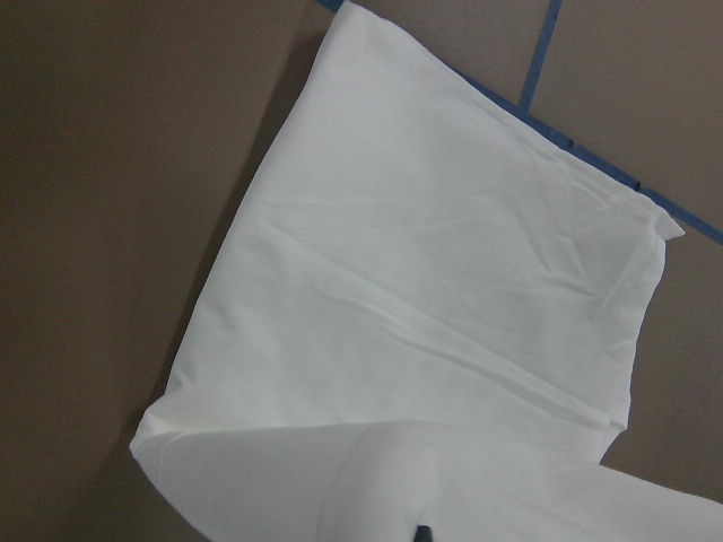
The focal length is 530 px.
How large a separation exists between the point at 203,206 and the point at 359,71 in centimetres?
12.6

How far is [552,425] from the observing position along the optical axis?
15.69 inches

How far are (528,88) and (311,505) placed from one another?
0.330 metres

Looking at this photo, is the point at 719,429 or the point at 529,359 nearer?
the point at 529,359

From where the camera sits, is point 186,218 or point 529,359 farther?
point 529,359

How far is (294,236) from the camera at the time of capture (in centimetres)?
31.4

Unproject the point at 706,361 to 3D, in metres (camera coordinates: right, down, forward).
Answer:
(0.307, 0.078, 0.466)

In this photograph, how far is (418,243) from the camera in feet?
1.143

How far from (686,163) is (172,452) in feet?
1.481

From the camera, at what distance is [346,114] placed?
1.056 feet

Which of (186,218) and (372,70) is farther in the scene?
(372,70)

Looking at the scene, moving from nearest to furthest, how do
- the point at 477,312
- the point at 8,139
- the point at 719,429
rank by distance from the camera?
1. the point at 8,139
2. the point at 477,312
3. the point at 719,429

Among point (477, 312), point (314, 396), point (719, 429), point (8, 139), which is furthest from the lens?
point (719, 429)

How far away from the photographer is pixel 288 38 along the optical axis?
12.29 inches

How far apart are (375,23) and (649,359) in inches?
13.51

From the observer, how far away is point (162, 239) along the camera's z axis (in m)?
0.290

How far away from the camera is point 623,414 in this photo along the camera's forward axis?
427 millimetres

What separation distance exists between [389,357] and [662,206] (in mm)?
274

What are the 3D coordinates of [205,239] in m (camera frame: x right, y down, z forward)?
(-0.089, -0.019, 0.299)

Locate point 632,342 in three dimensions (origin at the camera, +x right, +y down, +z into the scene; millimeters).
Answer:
(219, 56, 426)

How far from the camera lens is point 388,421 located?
13.61 inches

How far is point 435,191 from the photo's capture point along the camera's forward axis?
35.0 centimetres

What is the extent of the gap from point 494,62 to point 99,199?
0.271 m
